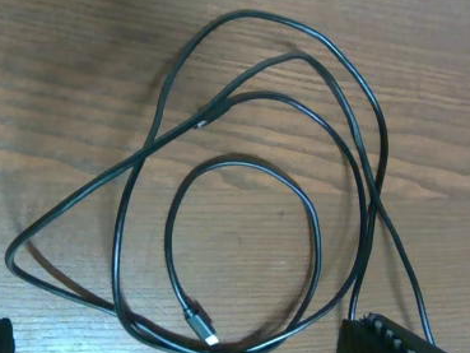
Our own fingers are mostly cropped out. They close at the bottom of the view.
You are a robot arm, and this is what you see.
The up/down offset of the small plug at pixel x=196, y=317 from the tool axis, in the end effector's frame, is 13 cm down.
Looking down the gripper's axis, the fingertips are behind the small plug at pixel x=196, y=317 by 14 cm.
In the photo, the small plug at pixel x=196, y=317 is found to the right of the gripper.
